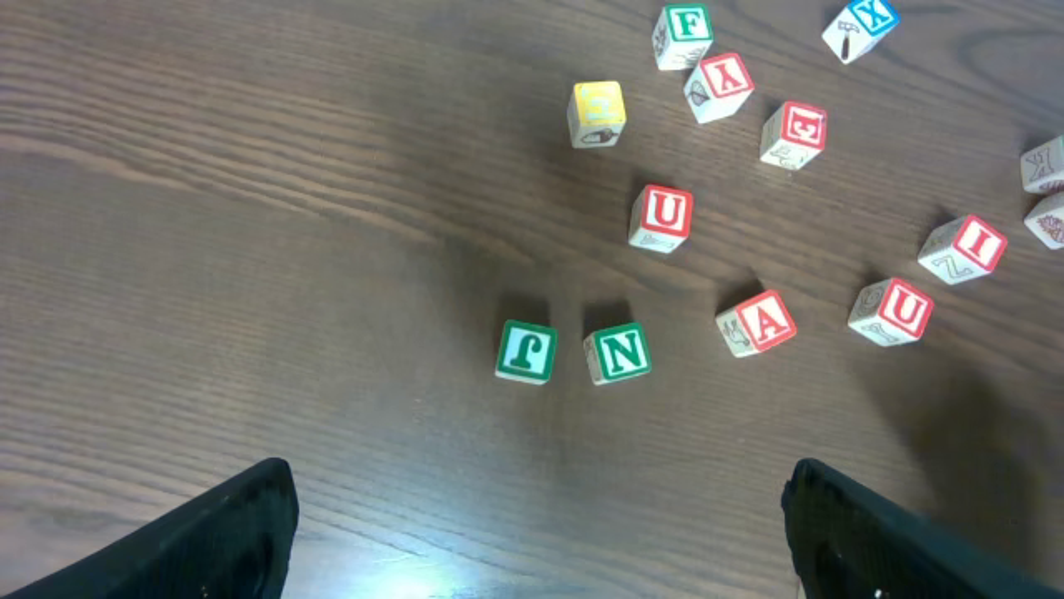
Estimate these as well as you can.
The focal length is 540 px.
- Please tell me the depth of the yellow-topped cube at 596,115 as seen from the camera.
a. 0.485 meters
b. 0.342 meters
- b
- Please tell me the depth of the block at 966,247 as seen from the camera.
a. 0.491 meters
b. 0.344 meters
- b
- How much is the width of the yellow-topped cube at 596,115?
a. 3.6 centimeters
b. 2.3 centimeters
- a
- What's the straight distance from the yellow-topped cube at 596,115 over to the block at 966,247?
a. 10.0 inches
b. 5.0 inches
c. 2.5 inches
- a
